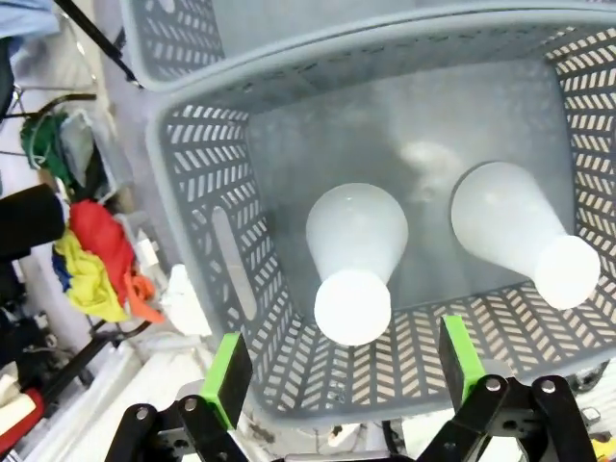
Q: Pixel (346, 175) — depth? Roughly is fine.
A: The depth is 29 cm.
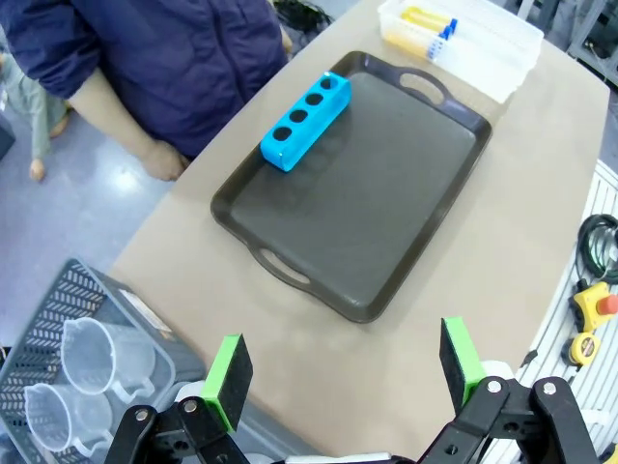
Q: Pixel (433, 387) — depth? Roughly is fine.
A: The depth is 42 cm.
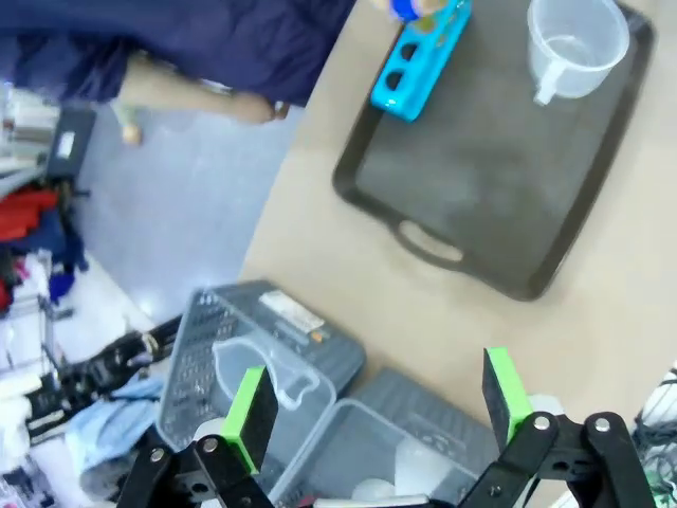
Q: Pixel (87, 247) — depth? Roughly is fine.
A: The depth is 230 cm.
